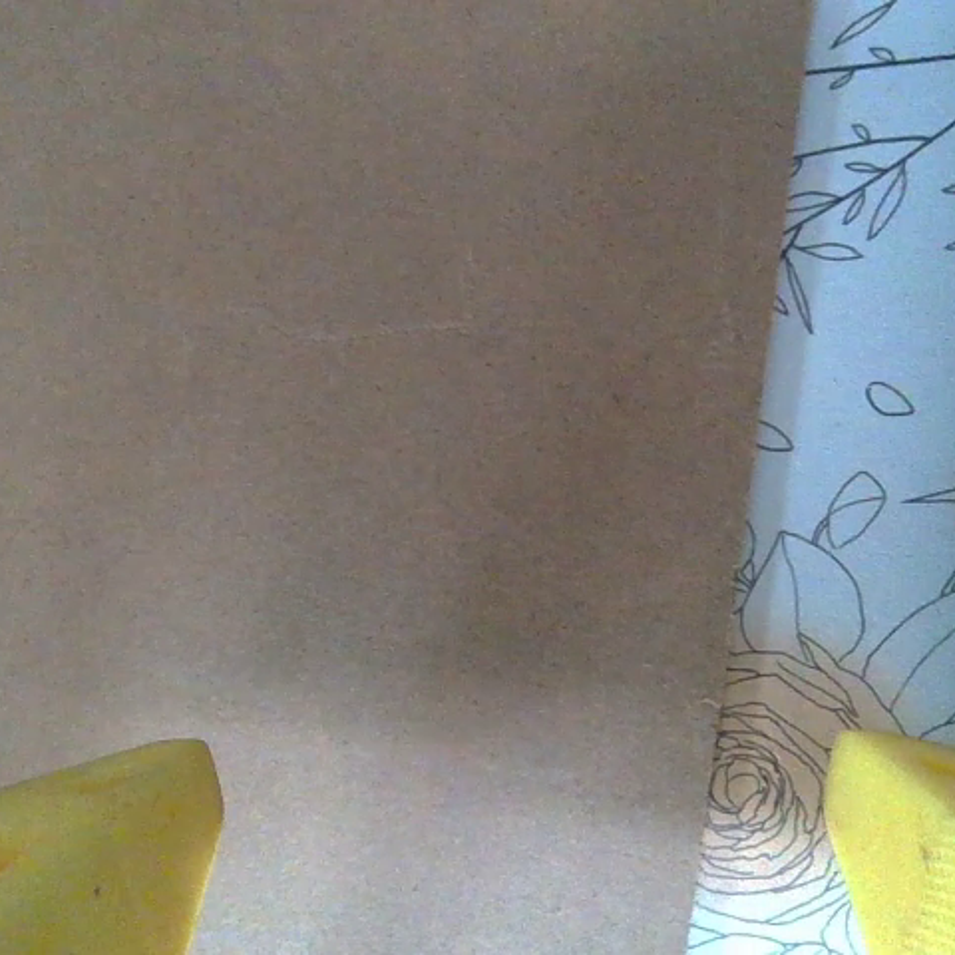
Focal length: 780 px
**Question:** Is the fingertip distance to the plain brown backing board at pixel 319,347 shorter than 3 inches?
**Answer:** Yes.

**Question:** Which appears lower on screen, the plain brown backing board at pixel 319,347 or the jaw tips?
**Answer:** The jaw tips.

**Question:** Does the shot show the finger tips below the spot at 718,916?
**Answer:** No.

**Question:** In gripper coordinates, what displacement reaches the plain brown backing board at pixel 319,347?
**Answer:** Left 1.1 inches, up 1.7 inches and forward 1.4 inches.

